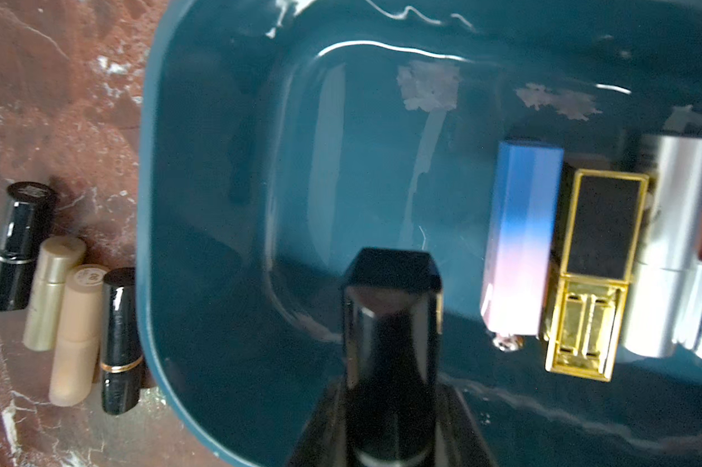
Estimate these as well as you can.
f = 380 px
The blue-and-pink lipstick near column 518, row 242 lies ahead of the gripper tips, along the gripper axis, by 5.6 centimetres.
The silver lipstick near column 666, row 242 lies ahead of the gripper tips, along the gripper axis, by 4.6 centimetres.
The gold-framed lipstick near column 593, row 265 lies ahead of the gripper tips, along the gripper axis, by 4.7 centimetres.
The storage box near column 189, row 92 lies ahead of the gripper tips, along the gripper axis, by 5.9 centimetres.
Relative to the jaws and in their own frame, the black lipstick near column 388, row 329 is 0.0 centimetres to the left, 3.5 centimetres up and 1.2 centimetres back.
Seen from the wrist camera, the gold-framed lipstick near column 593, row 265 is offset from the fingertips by 7.3 centimetres to the right.
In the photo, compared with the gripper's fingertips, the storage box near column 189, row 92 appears higher.
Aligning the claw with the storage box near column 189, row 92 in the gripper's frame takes 6.5 centimetres to the left and 5.8 centimetres up.
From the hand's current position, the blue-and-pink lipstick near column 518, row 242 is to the right.
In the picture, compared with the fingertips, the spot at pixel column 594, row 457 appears lower.
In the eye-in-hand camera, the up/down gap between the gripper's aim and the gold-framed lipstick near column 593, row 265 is 0.3 centimetres up.
